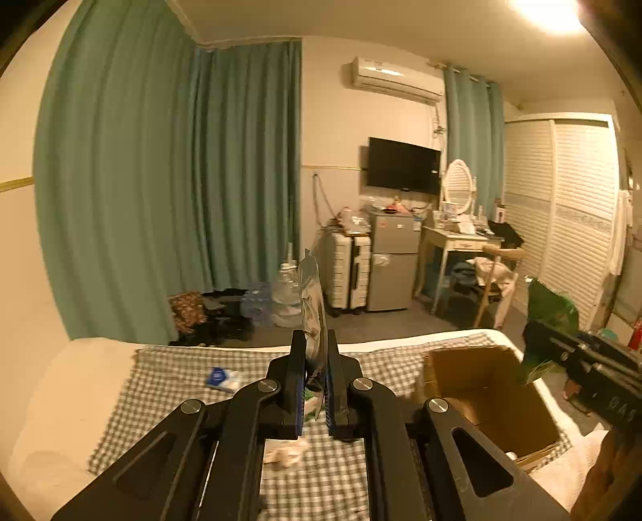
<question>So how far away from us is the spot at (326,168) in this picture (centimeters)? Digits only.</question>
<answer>188.9</answer>
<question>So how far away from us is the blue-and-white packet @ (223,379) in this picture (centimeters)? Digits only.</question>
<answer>50.0</answer>
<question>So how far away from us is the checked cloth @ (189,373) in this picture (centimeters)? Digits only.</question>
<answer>52.1</answer>
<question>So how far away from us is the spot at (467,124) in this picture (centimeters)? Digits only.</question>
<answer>169.2</answer>
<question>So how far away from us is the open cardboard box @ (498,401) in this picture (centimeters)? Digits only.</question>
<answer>37.8</answer>
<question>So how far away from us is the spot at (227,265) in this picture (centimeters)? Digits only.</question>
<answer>215.0</answer>
